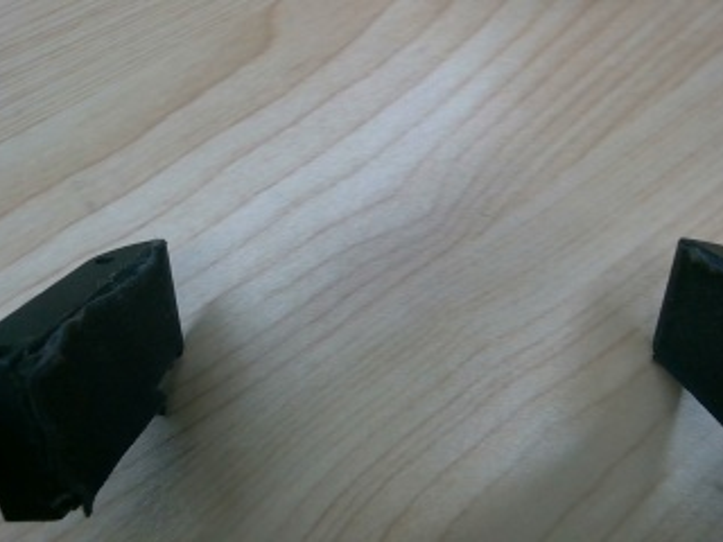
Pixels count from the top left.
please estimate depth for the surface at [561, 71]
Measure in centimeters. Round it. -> That's 12 cm.
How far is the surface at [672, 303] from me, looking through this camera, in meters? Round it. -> Around 0.08 m.
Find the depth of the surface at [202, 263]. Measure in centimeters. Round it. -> Depth: 10 cm.
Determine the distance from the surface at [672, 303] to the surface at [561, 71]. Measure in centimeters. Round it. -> Around 7 cm, point to point.
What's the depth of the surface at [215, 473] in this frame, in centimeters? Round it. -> Roughly 9 cm from the viewpoint.
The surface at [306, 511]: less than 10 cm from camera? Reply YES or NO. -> YES
